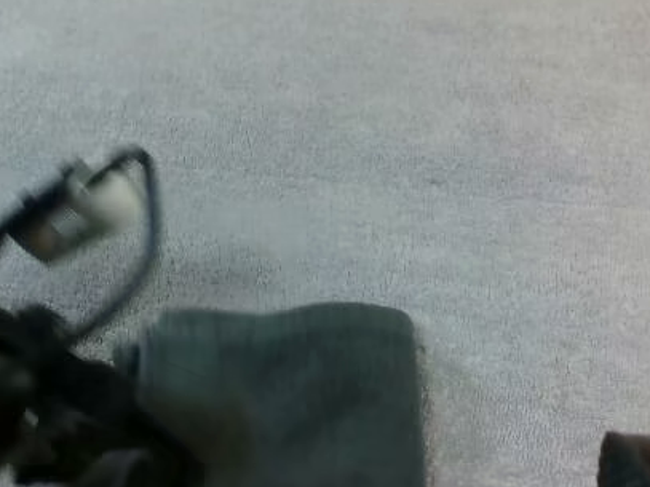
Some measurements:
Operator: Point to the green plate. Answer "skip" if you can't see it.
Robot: skip
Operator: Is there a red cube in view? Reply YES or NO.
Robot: NO
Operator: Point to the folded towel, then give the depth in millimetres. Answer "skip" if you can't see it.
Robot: <293, 428>, 477 mm
